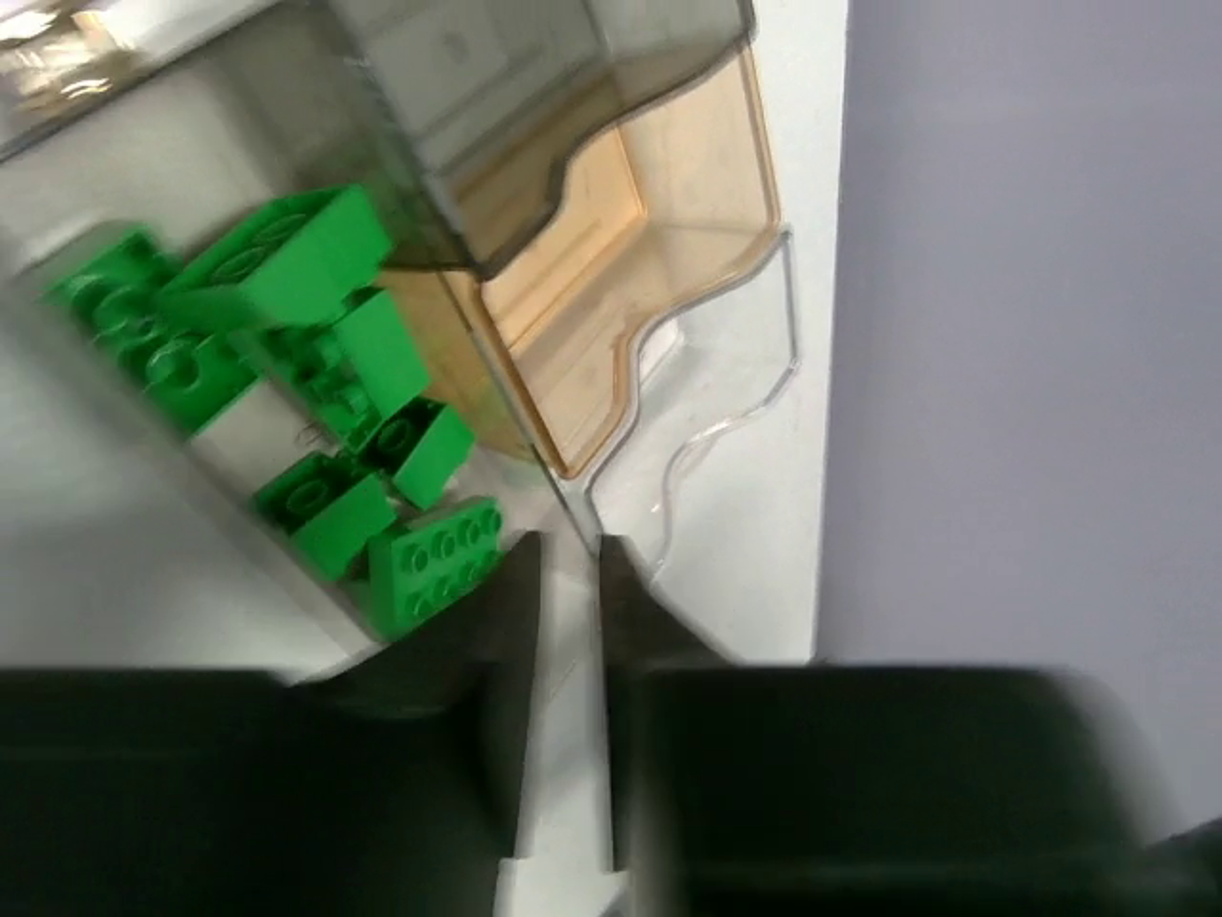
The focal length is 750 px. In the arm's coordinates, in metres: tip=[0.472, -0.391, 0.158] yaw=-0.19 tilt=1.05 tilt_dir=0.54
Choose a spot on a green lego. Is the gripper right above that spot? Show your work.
Green lego: at (325, 501)
Going straight down, the gripper lands at: (241, 450)
Offset right in the picture ≈ 0.011 m
Offset up in the picture ≈ -0.013 m
Picture right, in the arm's axes = (cos(yaw), sin(yaw)) = (cos(-0.19), sin(-0.19)) = (0.982, -0.189)
Picture up, in the arm's axes = (-sin(yaw), cos(yaw)) = (0.189, 0.982)
Move = offset right · picture right + offset up · picture up = 0.011 · (0.982, -0.189) + (-0.013) · (0.189, 0.982) = (0.008, -0.015) m
Goal = tip + move = (0.472, -0.391) + (0.008, -0.015) = (0.480, -0.406) m
Distance to move = √(0.008² + (-0.015)²) = 0.017 m
Lined up (within 0.02 m)? 0.017 < 0.02, so yes
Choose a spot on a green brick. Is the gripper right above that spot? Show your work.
Green brick: at (426, 562)
Going straight down, the gripper lands at: (241, 450)
Offset right in the picture ≈ 0.037 m
Offset up in the picture ≈ -0.039 m
Picture right, in the arm's axes = (cos(yaw), sin(yaw)) = (cos(-0.19), sin(-0.19)) = (0.982, -0.189)
Picture up, in the arm's axes = (-sin(yaw), cos(yaw)) = (0.189, 0.982)
Move = offset right · picture right + offset up · picture up = 0.037 · (0.982, -0.189) + (-0.039) · (0.189, 0.982) = (0.029, -0.045) m
Goal = tip + move = (0.472, -0.391) + (0.029, -0.045) = (0.501, -0.436) m
Distance to move = √(0.029² + (-0.045)²) = 0.054 m
Lined up (within 0.02 m)? 0.054 ≥ 0.02, so no
